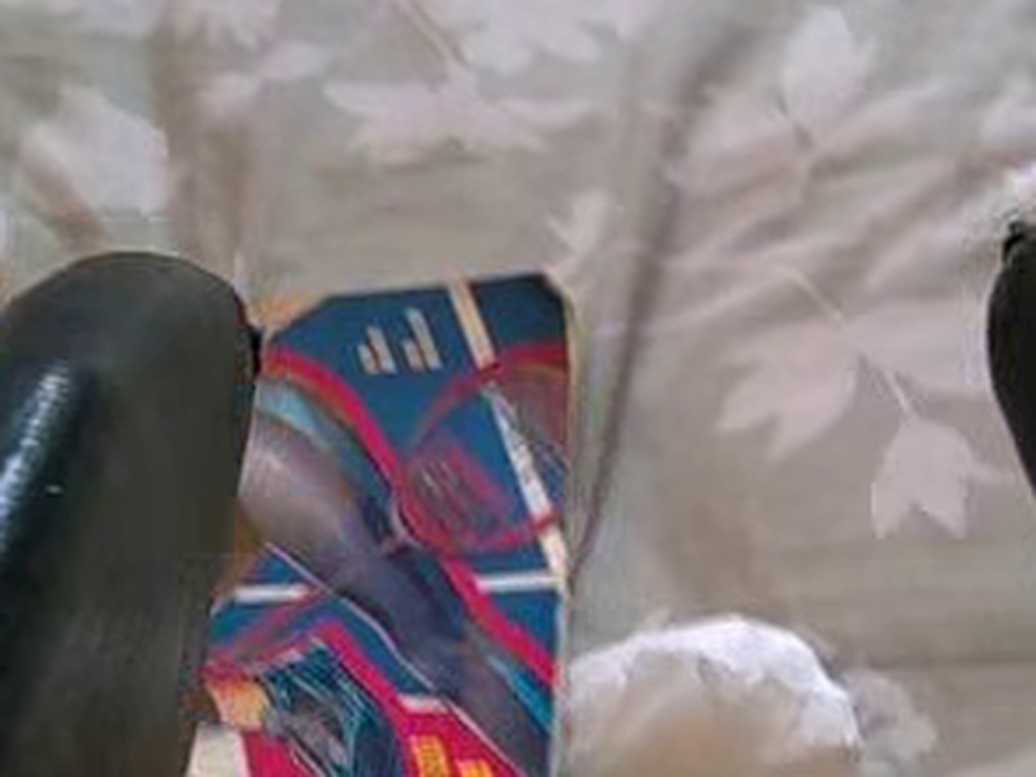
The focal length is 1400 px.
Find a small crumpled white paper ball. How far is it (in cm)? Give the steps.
Pixel: (701, 764)
Edges: (558, 771), (856, 763)
Size in the image = √((856 − 558)² + (771 − 763)²) = 298 px
Actual size ≈ 6.0 cm
Depth = focal length × actual size ÷ size in the image = 1400 × 6.0 ÷ 298 = 28.2 cm
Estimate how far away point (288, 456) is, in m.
0.322
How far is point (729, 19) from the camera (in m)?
0.410
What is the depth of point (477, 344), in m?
0.328
